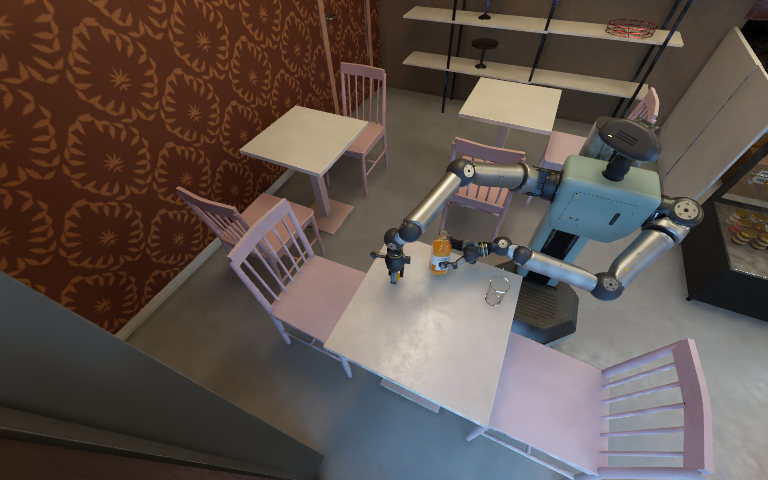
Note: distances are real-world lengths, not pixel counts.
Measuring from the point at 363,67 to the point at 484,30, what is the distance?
1.612m

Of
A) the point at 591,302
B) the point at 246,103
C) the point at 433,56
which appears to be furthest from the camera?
the point at 433,56

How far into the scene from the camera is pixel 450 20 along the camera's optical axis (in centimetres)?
290.0

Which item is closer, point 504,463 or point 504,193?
point 504,463

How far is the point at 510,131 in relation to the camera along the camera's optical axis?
3302 millimetres

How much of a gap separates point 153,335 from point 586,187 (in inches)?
97.24

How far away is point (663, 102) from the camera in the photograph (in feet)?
9.650

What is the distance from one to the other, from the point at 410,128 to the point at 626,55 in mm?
2036

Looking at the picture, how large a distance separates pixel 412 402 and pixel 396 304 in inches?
30.63

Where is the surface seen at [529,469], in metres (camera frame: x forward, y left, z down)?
(1.486, -0.691, 1.091)

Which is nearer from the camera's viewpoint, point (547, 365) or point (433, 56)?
point (547, 365)

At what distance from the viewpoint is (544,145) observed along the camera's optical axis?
312.4 cm

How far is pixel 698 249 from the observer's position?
6.682 feet

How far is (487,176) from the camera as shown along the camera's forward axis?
1087 millimetres

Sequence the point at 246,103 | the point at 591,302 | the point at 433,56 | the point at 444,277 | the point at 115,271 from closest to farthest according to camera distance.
the point at 444,277, the point at 115,271, the point at 591,302, the point at 246,103, the point at 433,56

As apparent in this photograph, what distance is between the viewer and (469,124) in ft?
11.202

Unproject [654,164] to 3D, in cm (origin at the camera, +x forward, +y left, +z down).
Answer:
(288.0, -249.2, -69.5)

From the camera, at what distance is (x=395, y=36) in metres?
3.565

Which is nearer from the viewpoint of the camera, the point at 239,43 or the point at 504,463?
the point at 504,463

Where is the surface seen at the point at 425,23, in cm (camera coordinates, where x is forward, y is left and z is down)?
(333.8, -44.3, -231.1)

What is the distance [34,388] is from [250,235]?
3.370 feet

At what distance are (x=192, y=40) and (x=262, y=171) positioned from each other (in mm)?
1004

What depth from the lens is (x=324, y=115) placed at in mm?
2175
